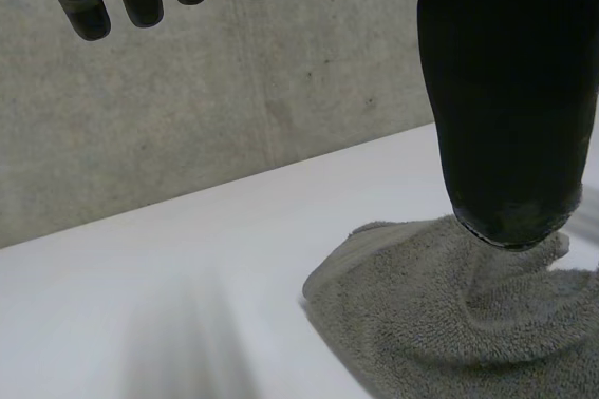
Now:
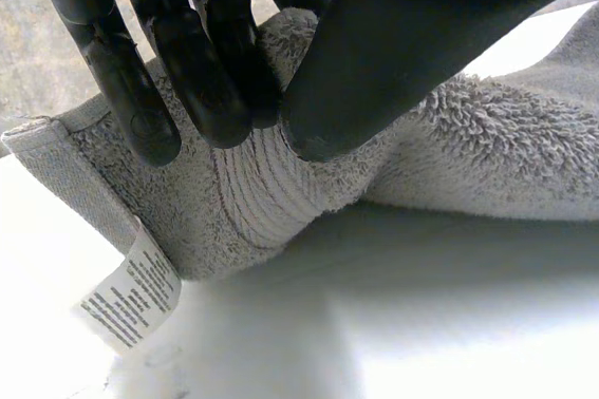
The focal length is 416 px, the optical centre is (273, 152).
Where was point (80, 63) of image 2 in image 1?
[32, 169]
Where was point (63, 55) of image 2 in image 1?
[14, 162]
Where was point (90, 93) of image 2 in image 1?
[43, 198]
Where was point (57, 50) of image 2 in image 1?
[8, 157]
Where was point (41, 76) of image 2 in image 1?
out of view
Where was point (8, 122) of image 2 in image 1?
out of view
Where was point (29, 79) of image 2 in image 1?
out of view
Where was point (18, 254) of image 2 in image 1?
out of view
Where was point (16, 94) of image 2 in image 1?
out of view
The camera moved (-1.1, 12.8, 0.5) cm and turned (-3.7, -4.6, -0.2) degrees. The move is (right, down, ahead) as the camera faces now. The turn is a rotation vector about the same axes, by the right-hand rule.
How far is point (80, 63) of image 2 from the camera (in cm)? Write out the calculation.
Same point in image 1: (32, 169)
Lens distortion: small
Corrected for the turn = (32, 169) rotated by (3.7, 4.6, 0.2) degrees = (75, 141)
Shift in y = 141 − 63 = 78 px
Pixels from centre = 141 − 152 = -11 px
Depth = (focal length × move down − pixels from centre × move ahead) / shift = (416 × 12.8 − (-11) × 0.5) / 78 = (5324.8 − (-5.5)) / 78 = 5330.3 / 78 = 68.3 cm
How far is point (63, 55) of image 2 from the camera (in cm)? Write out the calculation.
Same point in image 1: (14, 162)
Lens distortion: small
Corrected for the turn = (14, 162) rotated by (3.7, 4.6, 0.2) degrees = (58, 134)
Shift in y = 134 − 55 = 79 px
Pixels from centre = 134 − 152 = -18 px
Depth = (focal length × move down − pixels from centre × move ahead) / shift = (416 × 12.8 − (-18) × 0.5) / 79 = (5324.8 − (-9)) / 79 = 5333.8 / 79 = 67.5 cm
